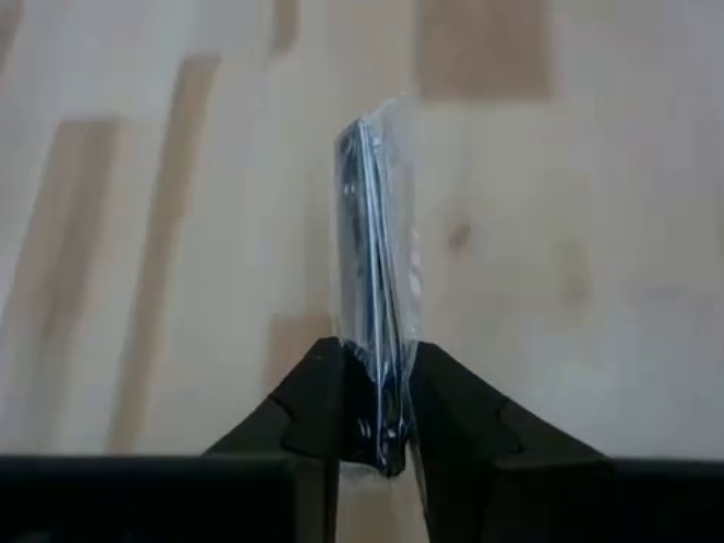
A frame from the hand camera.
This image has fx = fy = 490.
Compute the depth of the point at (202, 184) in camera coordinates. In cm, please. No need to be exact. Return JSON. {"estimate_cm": 16}
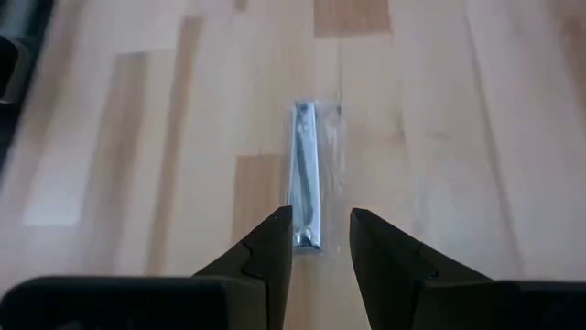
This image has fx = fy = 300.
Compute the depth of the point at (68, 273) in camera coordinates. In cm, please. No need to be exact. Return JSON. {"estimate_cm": 15}
